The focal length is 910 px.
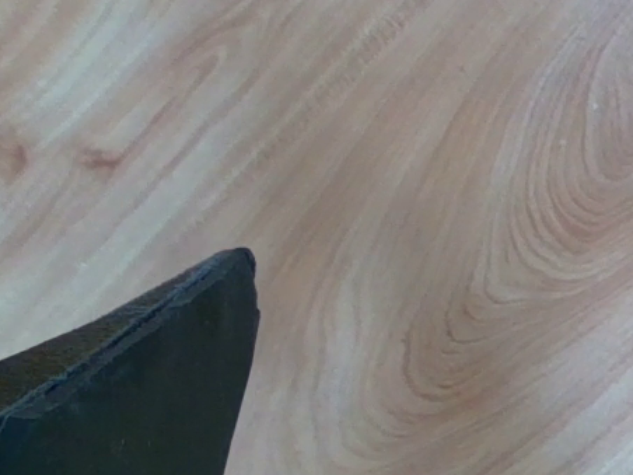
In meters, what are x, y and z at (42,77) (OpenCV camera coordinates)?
(-0.063, -0.038, 0.230)

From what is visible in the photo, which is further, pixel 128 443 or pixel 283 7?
pixel 283 7

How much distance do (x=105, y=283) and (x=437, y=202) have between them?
8.3cm

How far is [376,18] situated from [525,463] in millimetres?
117

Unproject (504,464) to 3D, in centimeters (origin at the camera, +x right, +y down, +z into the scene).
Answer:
(4.8, 5.8, 23.2)

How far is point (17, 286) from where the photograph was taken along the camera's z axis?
240mm

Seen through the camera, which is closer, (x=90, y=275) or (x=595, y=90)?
(x=595, y=90)

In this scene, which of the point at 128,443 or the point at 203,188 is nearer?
the point at 128,443

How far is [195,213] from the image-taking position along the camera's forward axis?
23.1cm

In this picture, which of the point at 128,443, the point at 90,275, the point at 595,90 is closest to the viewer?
the point at 128,443

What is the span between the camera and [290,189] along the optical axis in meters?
0.227

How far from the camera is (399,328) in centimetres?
22.9

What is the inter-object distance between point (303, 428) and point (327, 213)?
5.4 cm

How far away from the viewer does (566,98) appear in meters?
0.213

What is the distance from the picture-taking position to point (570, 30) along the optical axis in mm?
210

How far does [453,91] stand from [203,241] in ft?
0.231

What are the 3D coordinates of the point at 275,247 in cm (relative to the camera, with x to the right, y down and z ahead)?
(-0.9, 0.2, 23.0)

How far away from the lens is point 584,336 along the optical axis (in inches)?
8.77

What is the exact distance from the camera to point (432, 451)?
234 mm

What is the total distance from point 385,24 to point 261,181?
4.8cm

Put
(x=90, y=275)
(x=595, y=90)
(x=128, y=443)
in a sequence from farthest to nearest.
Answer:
(x=90, y=275) → (x=595, y=90) → (x=128, y=443)

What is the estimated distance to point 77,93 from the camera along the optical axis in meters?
0.230
